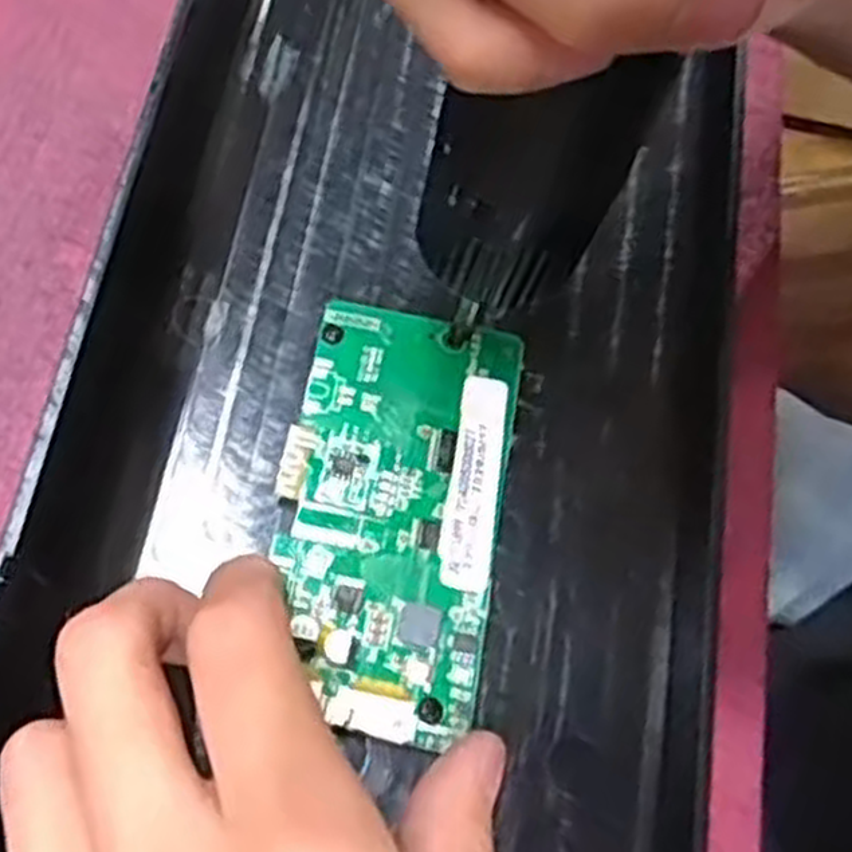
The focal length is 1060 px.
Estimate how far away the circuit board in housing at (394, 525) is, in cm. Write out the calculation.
Opposite edges: (414, 314), (358, 737)
Physical size ≈ 9.4 cm
Apparent size = √((414 - 358)² + (737 - 314)²) = 427 px
Distance = focal length × physical size / apparent size = 1060 × 9.4 / 427 = 23.3 cm
